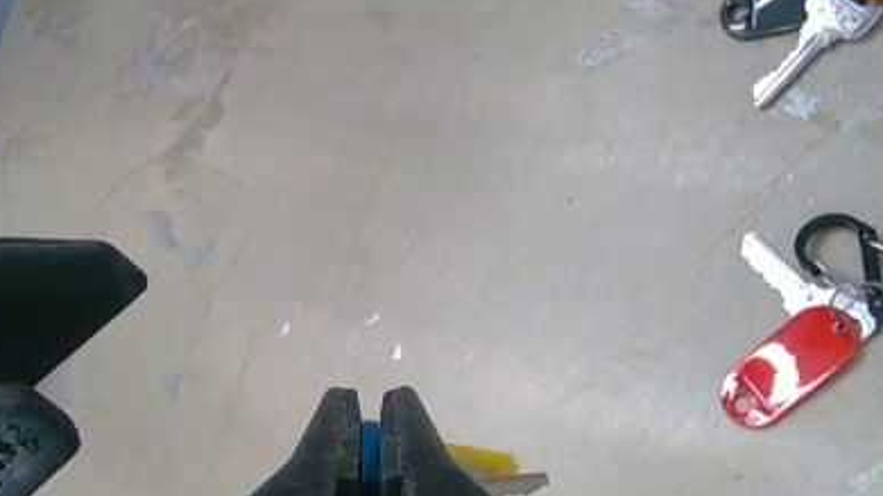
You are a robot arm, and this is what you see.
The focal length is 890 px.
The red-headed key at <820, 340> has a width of 0.8 in.
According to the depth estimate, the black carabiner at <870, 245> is 10.8 in from the camera.
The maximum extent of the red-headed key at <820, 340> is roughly 1.9 in.
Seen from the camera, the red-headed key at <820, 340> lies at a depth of 11.1 in.
